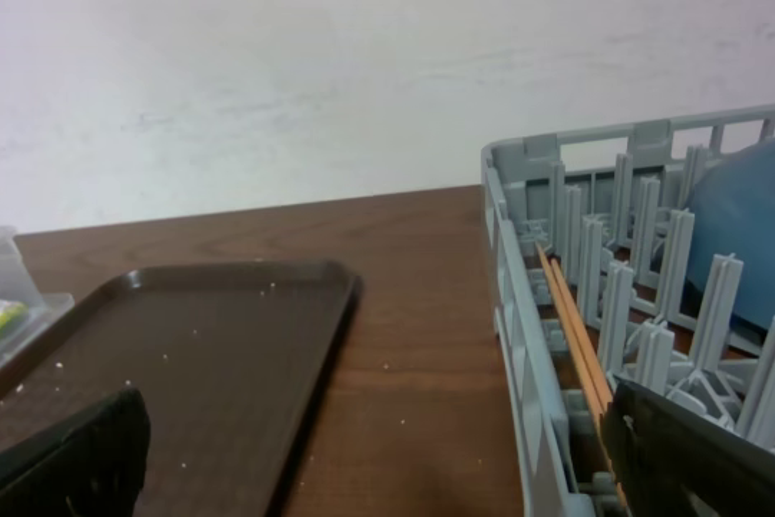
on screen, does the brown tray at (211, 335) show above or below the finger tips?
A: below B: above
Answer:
B
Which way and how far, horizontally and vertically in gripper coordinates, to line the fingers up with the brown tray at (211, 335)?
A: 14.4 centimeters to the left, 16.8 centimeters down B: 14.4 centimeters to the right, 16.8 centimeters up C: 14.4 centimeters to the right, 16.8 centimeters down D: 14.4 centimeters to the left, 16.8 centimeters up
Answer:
A
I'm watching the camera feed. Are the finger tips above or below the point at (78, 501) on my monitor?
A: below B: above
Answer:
B
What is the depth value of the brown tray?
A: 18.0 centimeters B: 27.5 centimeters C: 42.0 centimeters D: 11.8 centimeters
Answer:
C
